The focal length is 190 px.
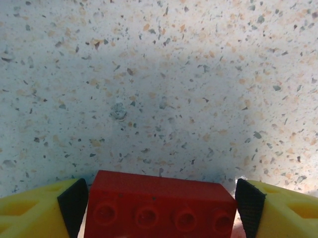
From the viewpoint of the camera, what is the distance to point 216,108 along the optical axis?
0.319 feet

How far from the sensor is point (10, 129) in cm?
8.7

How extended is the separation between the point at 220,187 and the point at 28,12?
0.393ft

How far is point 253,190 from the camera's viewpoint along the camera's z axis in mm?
77

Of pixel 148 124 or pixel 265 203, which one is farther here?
pixel 148 124

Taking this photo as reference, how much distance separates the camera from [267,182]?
0.347 ft

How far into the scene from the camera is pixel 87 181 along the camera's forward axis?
0.309 ft

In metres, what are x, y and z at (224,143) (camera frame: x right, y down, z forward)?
(0.034, 0.013, 0.100)

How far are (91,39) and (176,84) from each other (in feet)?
0.144

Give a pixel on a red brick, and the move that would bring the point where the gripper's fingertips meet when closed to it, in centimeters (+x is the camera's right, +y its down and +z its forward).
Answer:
[159, 206], offset (-0.1, 0.2, -1.3)

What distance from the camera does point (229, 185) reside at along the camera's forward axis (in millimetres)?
103

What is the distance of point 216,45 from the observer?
0.093 m

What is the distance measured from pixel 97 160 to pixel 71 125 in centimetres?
2.0

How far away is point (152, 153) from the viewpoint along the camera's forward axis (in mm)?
96

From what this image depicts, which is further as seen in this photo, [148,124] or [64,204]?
[148,124]

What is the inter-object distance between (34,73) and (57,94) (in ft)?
0.043

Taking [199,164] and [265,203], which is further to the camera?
[199,164]

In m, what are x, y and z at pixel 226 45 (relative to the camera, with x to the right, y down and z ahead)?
(0.033, -0.036, 0.094)
